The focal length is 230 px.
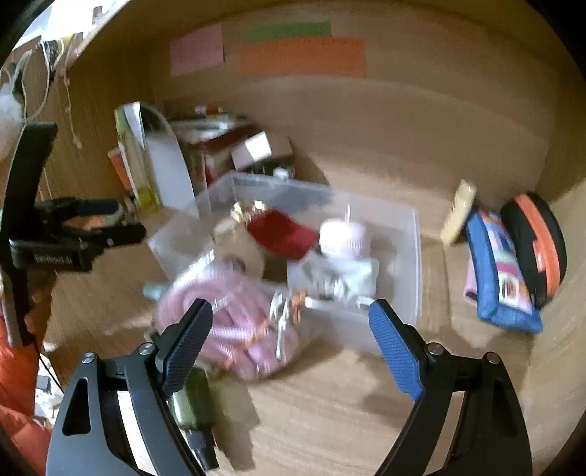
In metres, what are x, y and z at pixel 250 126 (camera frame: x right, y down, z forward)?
(-0.063, -0.193, 0.343)

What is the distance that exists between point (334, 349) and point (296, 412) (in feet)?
0.230

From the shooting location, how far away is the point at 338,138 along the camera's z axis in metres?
0.313

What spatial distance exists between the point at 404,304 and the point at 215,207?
0.250m

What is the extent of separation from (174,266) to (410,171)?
0.338 meters

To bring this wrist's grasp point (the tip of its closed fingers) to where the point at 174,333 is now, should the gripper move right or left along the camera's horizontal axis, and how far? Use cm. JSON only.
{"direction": "left", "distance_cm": 4.6}

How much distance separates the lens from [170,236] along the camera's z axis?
221 mm

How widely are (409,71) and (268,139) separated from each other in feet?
0.736

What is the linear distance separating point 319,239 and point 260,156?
15.0 cm

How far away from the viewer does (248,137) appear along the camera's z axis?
346 mm

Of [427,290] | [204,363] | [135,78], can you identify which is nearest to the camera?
[204,363]

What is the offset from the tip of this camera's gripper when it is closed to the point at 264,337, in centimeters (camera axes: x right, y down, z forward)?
(-1.7, 3.2, 2.0)

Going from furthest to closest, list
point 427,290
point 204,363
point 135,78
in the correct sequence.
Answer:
point 135,78, point 427,290, point 204,363

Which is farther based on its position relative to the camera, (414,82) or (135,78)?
(135,78)

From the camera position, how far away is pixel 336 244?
233 mm

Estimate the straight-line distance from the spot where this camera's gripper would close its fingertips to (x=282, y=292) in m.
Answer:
0.021

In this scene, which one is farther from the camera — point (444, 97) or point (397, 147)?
point (397, 147)

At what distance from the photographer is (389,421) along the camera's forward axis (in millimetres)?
132

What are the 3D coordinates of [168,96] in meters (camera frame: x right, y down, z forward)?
(-0.261, -0.317, 0.369)

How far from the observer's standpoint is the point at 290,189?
0.282 metres

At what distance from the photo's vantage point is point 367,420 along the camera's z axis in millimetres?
137

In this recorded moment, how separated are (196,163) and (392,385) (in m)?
0.382

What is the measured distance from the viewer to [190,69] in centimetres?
31.2

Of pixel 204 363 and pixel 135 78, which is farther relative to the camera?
pixel 135 78

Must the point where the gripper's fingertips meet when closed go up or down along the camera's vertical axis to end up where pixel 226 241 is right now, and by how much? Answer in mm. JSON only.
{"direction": "up", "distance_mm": 35}

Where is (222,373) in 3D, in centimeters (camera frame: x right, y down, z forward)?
(-6.0, 12.2, 17.6)

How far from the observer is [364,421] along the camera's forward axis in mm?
136
